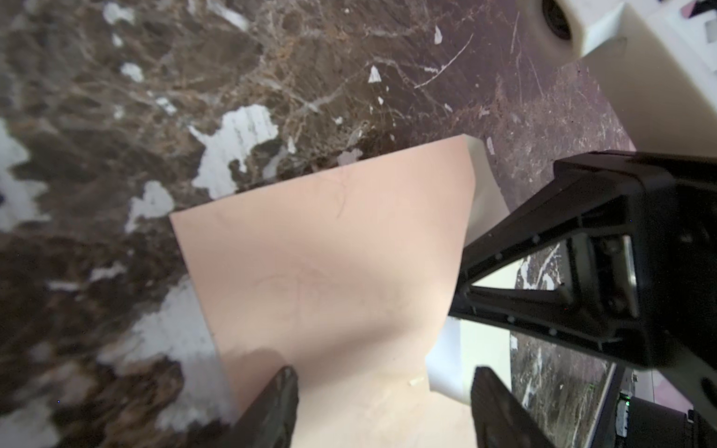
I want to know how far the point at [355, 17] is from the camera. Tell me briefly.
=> The point at [355, 17] has a depth from the camera of 11.6 centimetres.
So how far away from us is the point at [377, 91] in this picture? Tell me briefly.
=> The point at [377, 91] has a depth from the camera of 12.4 centimetres.
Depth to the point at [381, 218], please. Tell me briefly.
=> In this image, the depth of the point at [381, 218] is roughly 11.8 centimetres.
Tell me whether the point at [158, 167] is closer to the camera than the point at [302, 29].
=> yes
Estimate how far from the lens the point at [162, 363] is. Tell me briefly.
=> In this image, the depth of the point at [162, 363] is roughly 8.2 centimetres.
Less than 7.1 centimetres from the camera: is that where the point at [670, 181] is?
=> no
